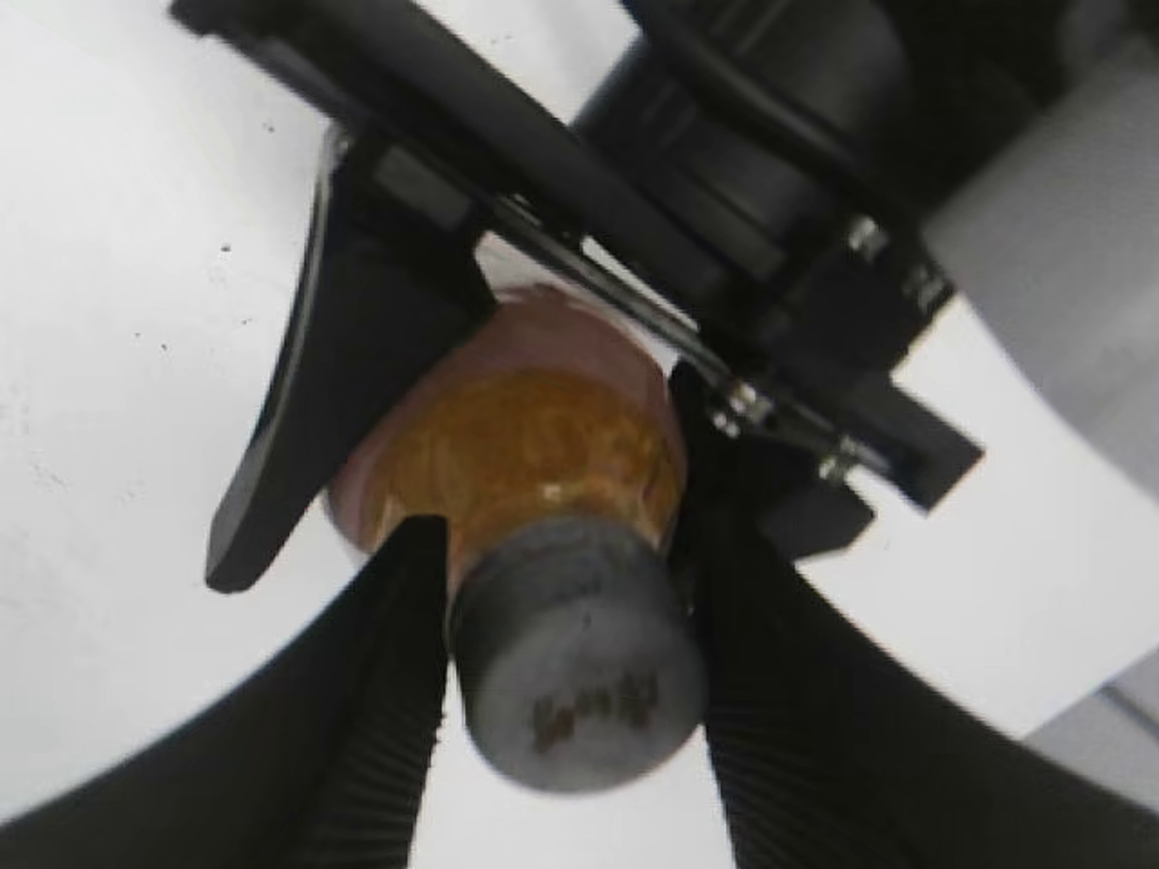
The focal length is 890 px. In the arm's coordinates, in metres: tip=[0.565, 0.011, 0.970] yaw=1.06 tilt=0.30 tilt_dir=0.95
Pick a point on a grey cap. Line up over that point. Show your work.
Grey cap: at (576, 679)
Spot straight below the gripper: (575, 587)
Error right in the image ~ -0.007 m
Error up in the image ~ 0.006 m, after correcting for the viewing angle (in raw pixels, the point is below the landing spot)
Image right, in the arm's axes = (cos(yaw), sin(yaw)) = (cos(1.06), sin(1.06)) = (0.489, 0.872)
Image up, in the arm's axes = (-sin(yaw), cos(yaw)) = (-0.872, 0.489)
Move = error right * image right + error up * image up = -0.007 * (0.489, 0.872) + 0.006 * (-0.872, 0.489) = (-0.009, -0.003) m
Target = tip + move = (0.565, 0.011) + (-0.009, -0.003) = (0.556, 0.008) m
Distance to move = sqrt((-0.009)**2 + (-0.003)**2) = 0.009 m
Already lined up (within 0.02 m)? 0.009 < 0.02, so yes
